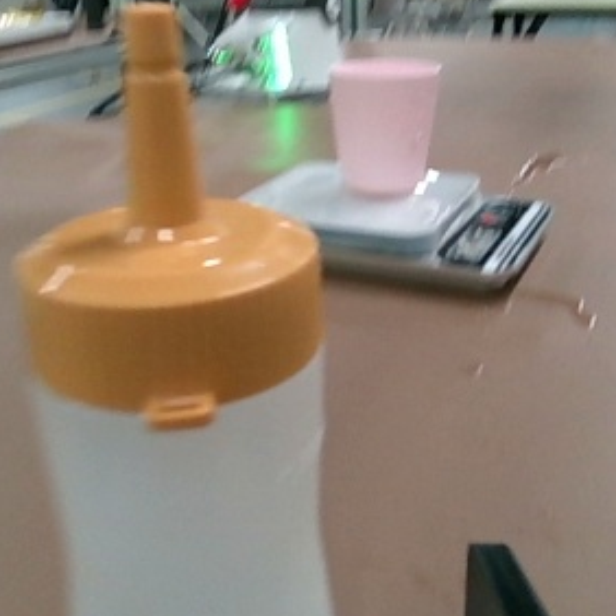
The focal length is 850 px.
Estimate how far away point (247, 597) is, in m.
0.139
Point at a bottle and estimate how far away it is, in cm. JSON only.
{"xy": [191, 468], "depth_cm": 12.7}
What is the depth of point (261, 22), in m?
1.136
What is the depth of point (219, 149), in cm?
89.2
